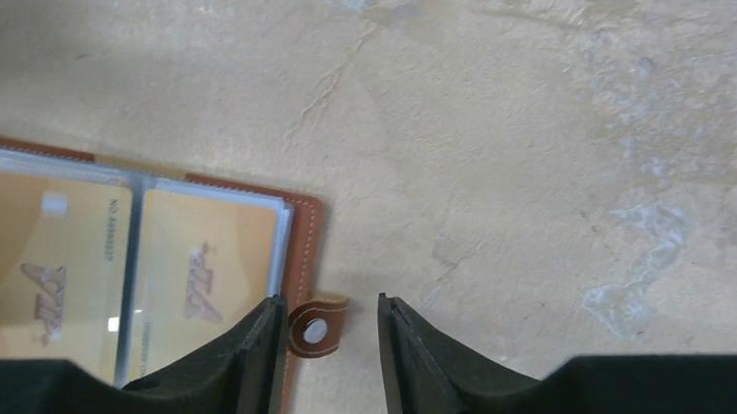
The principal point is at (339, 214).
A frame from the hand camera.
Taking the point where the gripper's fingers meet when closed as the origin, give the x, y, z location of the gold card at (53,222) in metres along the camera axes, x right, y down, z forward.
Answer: (-0.108, -0.023, 0.020)
